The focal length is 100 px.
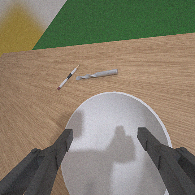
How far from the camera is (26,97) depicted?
16.10 inches

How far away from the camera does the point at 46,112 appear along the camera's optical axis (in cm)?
30.9

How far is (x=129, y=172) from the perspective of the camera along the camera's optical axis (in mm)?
146

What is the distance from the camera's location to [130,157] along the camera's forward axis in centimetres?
15.5

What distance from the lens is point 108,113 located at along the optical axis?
19.6cm

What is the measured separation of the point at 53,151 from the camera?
82 millimetres

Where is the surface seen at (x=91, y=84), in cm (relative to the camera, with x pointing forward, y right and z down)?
(26.5, -1.5, -3.4)

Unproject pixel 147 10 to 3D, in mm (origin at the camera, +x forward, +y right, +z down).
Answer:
(1617, 815, -1412)

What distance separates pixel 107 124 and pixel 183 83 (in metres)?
0.148

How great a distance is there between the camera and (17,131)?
0.337m

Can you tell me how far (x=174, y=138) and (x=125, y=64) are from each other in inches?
6.82

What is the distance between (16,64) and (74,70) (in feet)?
2.017

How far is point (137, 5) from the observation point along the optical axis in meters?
1.795

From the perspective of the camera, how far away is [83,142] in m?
0.193

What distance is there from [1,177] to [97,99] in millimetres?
368

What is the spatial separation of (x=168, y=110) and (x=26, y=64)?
0.715 meters

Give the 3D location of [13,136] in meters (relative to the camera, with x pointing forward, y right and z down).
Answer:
(0.338, -0.289, 0.134)
